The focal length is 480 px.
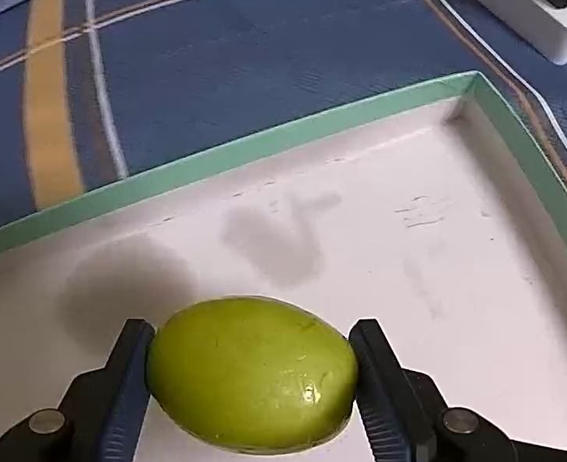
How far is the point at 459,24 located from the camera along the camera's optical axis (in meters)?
0.233

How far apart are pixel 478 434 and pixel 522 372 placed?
0.336 ft

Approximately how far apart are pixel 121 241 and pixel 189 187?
0.126ft

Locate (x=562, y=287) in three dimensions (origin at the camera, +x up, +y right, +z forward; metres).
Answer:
(-0.023, 0.112, 0.167)

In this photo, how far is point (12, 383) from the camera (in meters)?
0.168

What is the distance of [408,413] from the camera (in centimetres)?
8.1

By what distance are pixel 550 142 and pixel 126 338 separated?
0.197 m

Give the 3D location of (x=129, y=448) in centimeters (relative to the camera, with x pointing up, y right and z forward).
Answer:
(-4.4, -3.0, 8.6)

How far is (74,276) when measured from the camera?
0.612 feet

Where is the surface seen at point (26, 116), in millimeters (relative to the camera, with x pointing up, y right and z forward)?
(60, -135, 221)

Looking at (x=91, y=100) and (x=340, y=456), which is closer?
(x=340, y=456)

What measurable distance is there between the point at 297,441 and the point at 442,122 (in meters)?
0.159

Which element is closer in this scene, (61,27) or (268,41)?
(268,41)

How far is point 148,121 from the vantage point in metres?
0.212

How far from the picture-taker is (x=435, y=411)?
82 millimetres

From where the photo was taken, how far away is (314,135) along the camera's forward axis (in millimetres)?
185

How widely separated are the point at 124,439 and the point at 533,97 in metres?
0.219

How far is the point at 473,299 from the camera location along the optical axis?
0.564ft

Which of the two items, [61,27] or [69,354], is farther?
[61,27]

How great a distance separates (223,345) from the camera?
0.320 feet

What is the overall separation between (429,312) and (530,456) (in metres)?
0.099

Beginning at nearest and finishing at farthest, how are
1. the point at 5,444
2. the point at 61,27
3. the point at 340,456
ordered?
1. the point at 5,444
2. the point at 340,456
3. the point at 61,27

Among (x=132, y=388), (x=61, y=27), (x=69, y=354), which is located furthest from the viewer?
(x=61, y=27)
